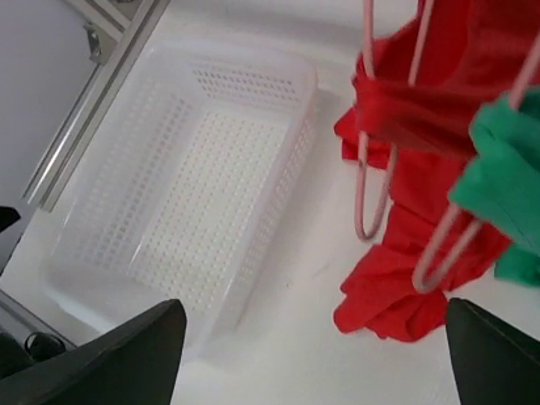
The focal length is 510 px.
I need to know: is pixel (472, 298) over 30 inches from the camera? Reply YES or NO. NO.
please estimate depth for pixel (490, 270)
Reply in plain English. The camera sees pixel (490, 270) at a depth of 19.2 inches.
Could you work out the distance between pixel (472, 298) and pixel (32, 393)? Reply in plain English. Taking depth into account, pixel (472, 298) and pixel (32, 393) are 18.7 inches apart.
